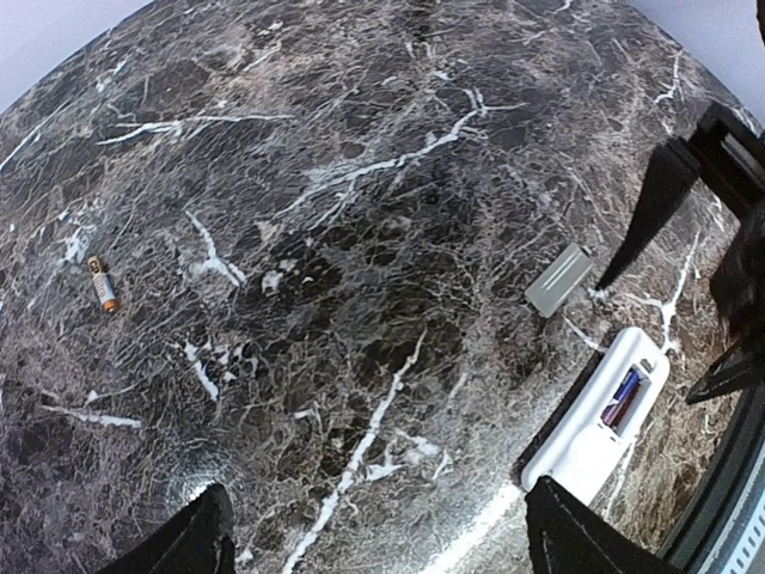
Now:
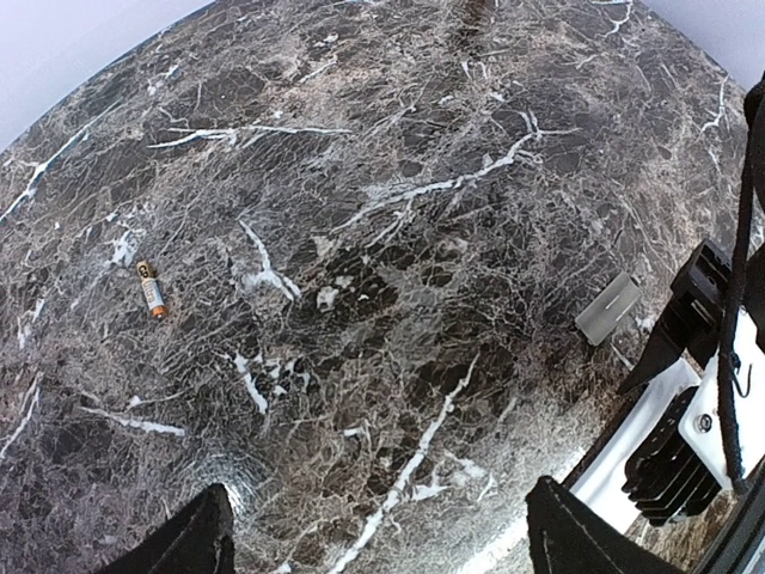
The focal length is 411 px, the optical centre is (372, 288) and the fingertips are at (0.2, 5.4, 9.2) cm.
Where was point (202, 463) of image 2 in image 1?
[159, 453]
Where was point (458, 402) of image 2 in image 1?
[407, 380]
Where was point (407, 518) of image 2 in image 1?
[362, 498]
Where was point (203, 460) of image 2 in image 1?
[160, 451]
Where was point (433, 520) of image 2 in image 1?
[389, 500]
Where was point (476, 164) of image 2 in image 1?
[419, 142]
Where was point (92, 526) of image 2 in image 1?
[61, 525]
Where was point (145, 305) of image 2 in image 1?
[97, 300]
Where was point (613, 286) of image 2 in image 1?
[563, 257]
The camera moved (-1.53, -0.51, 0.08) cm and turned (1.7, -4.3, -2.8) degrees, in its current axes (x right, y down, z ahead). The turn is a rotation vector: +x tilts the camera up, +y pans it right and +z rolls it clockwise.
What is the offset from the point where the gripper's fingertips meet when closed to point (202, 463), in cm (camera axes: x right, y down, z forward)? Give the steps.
In image 1: (159, 453)
Lens distortion: too large to triangulate
Depth by eye ~ 21.7 cm
Right of the camera ~ -10.2 cm
Down from the camera ~ 10.5 cm
Offset = (right, down, depth) - fingertips = (-10.2, 10.5, 21.7) - (0.2, 5.4, 9.2) = (-10.4, 5.1, 12.5) cm
If I closed now, would that point be between the fingertips? no
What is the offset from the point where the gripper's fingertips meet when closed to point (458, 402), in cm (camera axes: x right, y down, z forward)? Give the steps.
In image 1: (407, 380)
Lens distortion: too large to triangulate
Depth by eye ~ 23.1 cm
Right of the camera ~ 5.0 cm
Down from the camera ~ 6.7 cm
Offset = (right, down, depth) - fingertips = (5.0, 6.7, 23.1) - (0.2, 5.4, 9.2) = (4.8, 1.3, 13.9) cm
If I closed now, would that point be between the fingertips? no
